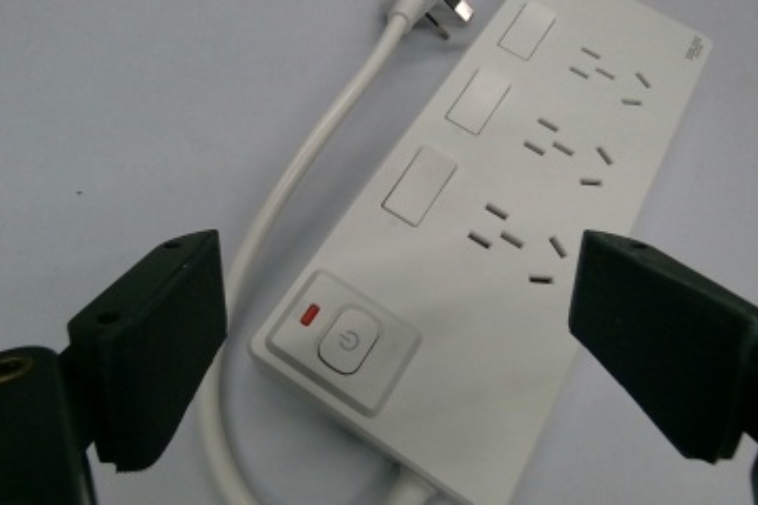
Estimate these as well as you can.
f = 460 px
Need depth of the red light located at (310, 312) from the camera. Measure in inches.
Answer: approximately 5.3 inches
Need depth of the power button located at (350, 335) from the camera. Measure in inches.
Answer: approximately 5.2 inches
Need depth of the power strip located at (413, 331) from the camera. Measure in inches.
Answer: approximately 5.3 inches
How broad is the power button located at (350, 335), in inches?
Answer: approximately 0.5 inches
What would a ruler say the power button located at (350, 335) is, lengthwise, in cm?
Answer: approximately 1.8 centimeters
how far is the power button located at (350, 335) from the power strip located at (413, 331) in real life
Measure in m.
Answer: approximately 0.019 meters
